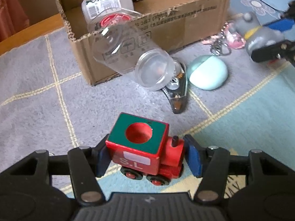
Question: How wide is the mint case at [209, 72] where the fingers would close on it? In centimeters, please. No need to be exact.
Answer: 5 centimeters

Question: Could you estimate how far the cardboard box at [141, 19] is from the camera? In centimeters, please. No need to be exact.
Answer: 22 centimeters

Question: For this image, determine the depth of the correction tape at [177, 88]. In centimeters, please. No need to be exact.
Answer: 24 centimeters

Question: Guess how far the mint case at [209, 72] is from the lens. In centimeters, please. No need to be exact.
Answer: 25 centimeters

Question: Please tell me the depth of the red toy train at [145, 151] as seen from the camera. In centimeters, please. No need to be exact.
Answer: 11 centimeters

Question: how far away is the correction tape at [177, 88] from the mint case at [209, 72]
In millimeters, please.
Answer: 47 millimeters

